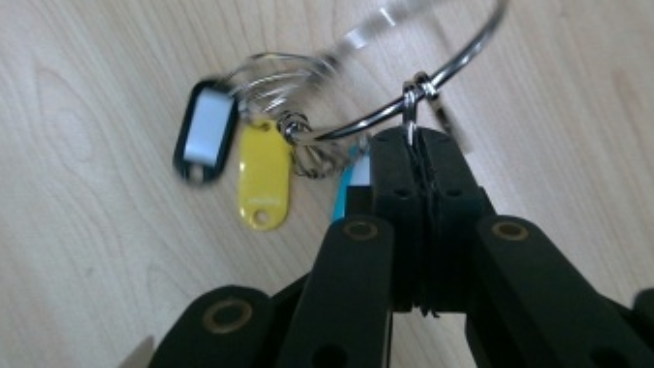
the yellow tag seen at column 264, row 181 end-to-end length ... 1.8 in
the yellow tag seen at column 264, row 181 physical width ... 0.8 in
the yellow tag seen at column 264, row 181 distance from viewpoint ... 6.9 in
